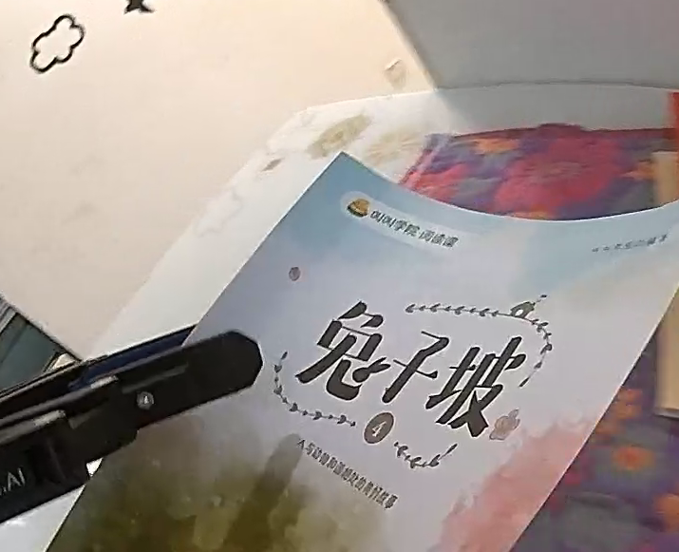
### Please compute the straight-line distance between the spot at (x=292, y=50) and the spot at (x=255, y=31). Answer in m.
0.15

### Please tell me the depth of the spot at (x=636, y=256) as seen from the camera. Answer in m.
0.14

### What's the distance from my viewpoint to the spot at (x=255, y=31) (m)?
1.78

